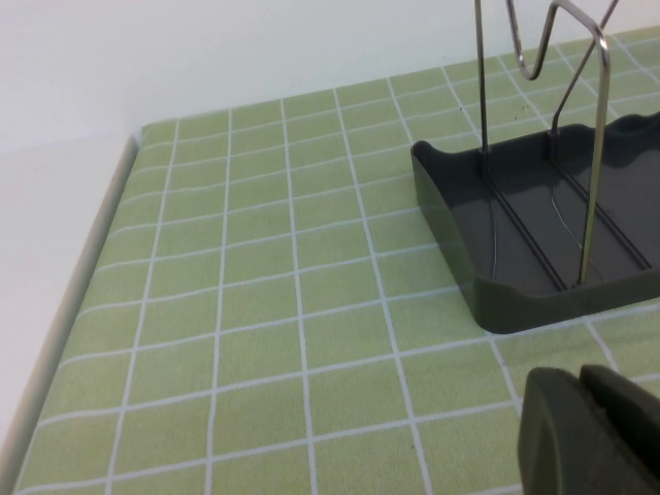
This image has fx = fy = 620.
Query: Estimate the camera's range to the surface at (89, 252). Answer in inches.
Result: Roughly 16.9 in
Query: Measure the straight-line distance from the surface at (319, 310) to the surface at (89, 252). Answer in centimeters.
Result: Roughly 18.3 cm
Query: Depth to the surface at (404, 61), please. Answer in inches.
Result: Roughly 21.3 in
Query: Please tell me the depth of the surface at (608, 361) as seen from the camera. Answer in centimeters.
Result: Roughly 28.7 cm
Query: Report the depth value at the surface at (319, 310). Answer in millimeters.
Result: Roughly 344 mm
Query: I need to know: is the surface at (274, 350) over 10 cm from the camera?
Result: Yes
